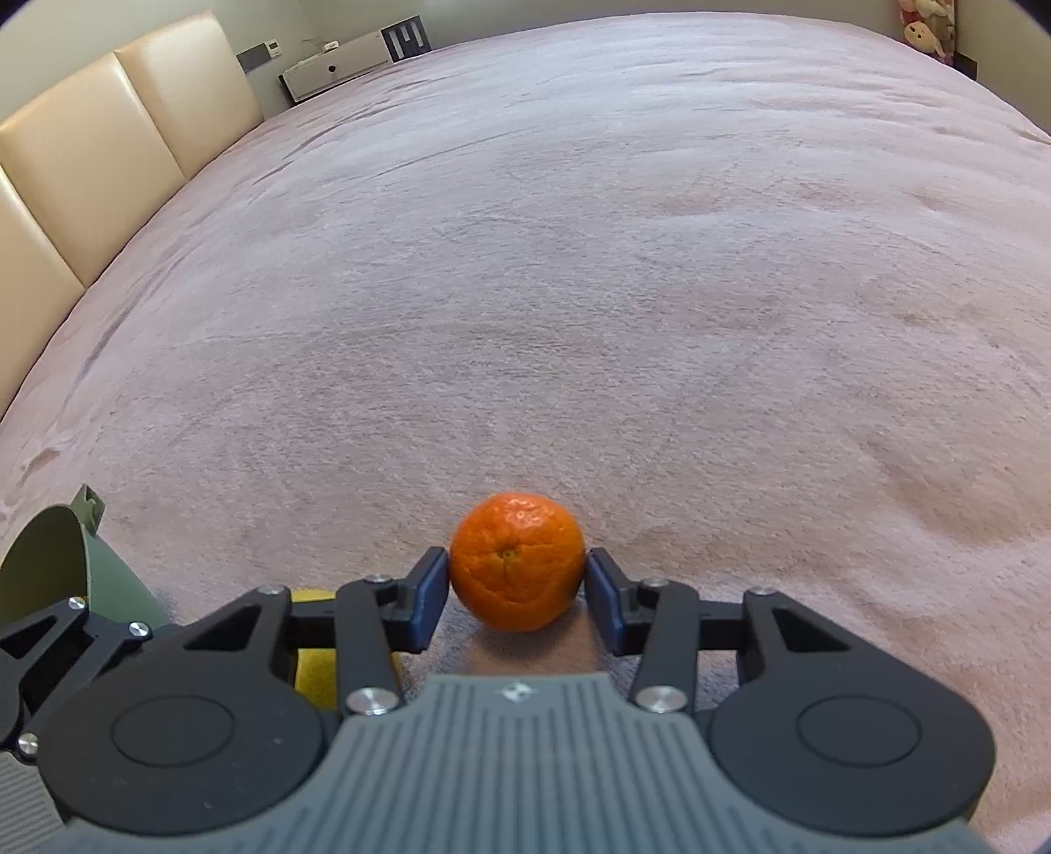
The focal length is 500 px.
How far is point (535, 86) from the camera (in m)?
0.56
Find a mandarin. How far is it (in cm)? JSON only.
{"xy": [516, 552], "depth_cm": 13.0}
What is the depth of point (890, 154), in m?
0.28
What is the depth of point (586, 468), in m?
0.20
